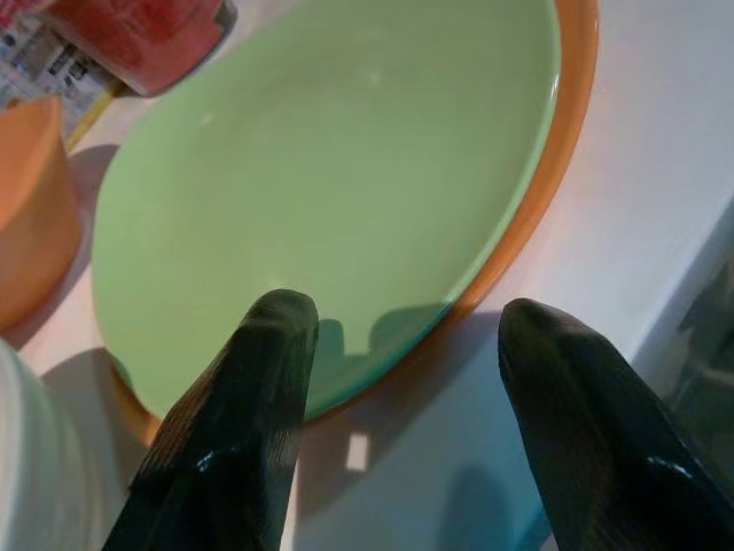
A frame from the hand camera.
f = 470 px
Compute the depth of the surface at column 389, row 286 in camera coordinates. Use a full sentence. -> The z-distance from the camera to the surface at column 389, row 286 is 13.9 cm.
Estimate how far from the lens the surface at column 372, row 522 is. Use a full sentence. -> The range from the camera to the surface at column 372, row 522 is 13.1 cm.
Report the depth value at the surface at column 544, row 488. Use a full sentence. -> From where the picture was taken, the surface at column 544, row 488 is about 8.3 cm away.
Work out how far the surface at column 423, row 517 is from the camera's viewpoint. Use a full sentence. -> Judging by eye, the surface at column 423, row 517 is 12.6 cm from the camera.
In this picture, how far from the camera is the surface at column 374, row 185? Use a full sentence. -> Looking through the camera, the surface at column 374, row 185 is about 16.1 cm away.
